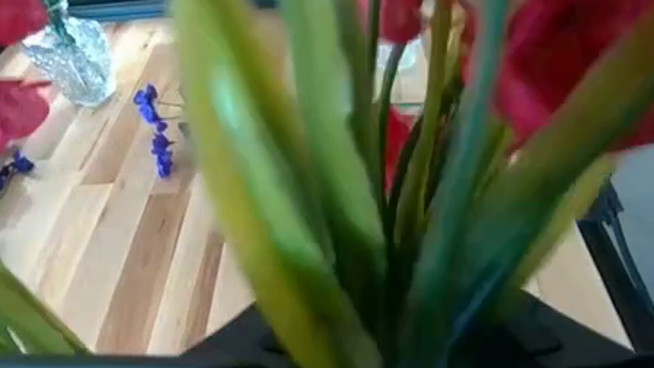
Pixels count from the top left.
more remote of pixel (608, 281) and pixel (171, 252)	pixel (171, 252)
more remote of pixel (176, 176) and pixel (616, 214)	pixel (176, 176)
more remote of pixel (159, 156) and pixel (160, 70)	pixel (160, 70)
pixel (160, 70) ↔ pixel (171, 252) distance	321 millimetres
